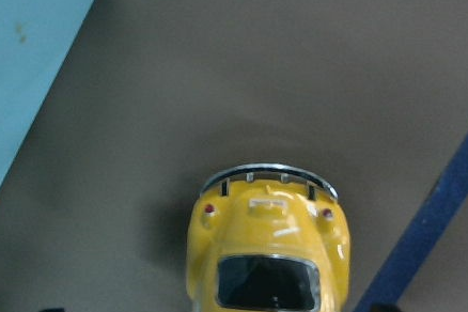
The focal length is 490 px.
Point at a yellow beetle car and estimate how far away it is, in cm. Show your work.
Location: (268, 242)
Edges: (186, 279), (348, 279)
Size in pixels = 348 − 186 = 162 px
Physical size ≈ 4.6 cm
Depth = focal length × physical size / size in pixels = 490 × 4.6 / 162 = 13.9 cm
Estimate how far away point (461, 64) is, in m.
0.147
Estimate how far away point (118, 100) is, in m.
0.165
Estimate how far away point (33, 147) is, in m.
0.171
